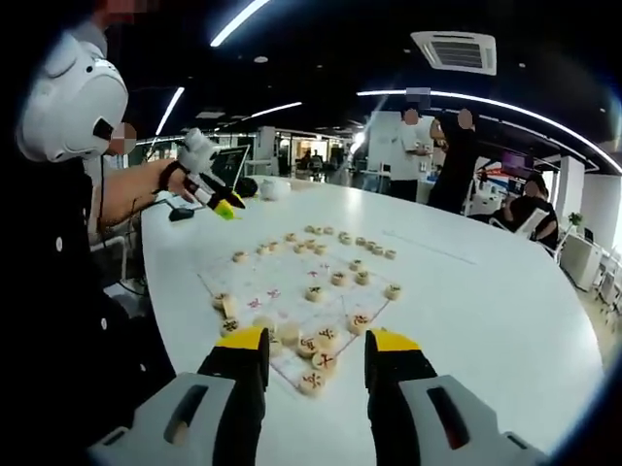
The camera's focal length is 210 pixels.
Out of the point at [378, 76] and the point at [298, 274], which is closer in?

the point at [298, 274]

What's the 3D distance the point at [347, 111] to the point at [318, 361]?

561.3 centimeters

the depth at the point at [318, 361]?

18.1 centimeters

How much distance lies between the point at [448, 311] and the point at [298, 274], point to point?

26.5 centimeters

